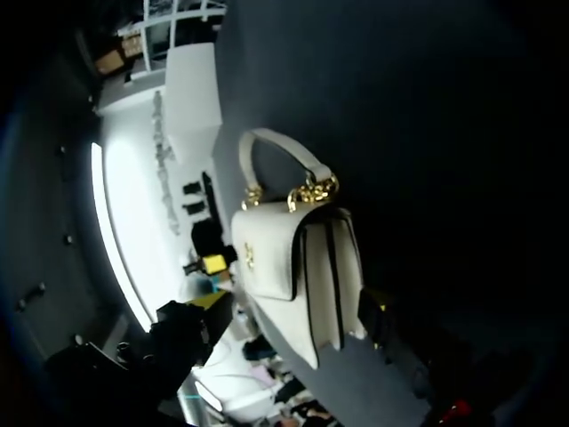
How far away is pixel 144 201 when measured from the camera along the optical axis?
1.607m

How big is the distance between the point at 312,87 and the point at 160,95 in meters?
2.539

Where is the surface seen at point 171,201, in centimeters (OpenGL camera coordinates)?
(-132.9, 20.9, -172.8)

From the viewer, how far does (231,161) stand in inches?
15.55

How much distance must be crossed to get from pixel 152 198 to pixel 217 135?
174.8cm

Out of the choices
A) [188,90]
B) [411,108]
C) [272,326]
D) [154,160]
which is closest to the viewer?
[411,108]

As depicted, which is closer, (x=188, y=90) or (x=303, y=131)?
(x=303, y=131)

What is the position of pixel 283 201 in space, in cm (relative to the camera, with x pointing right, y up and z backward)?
(-1.2, 2.2, -21.6)

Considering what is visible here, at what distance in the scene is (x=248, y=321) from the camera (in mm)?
2814

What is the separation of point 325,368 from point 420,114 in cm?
37.4

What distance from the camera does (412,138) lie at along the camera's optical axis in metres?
0.072

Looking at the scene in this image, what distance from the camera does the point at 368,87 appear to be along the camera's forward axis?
3.18 inches

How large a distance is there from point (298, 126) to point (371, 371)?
0.856 ft

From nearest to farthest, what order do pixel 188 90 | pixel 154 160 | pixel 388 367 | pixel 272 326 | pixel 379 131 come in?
1. pixel 379 131
2. pixel 388 367
3. pixel 188 90
4. pixel 272 326
5. pixel 154 160

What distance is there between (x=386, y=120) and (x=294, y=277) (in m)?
0.101

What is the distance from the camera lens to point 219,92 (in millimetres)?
368

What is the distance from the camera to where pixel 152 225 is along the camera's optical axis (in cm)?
170.2

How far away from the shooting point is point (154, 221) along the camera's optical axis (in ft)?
5.467

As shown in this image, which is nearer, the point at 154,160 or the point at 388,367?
the point at 388,367

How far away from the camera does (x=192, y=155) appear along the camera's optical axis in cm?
57.3

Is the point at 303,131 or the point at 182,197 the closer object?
the point at 303,131

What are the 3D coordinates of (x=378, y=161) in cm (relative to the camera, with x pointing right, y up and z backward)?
(4.8, 3.4, -9.5)

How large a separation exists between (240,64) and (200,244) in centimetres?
35.5
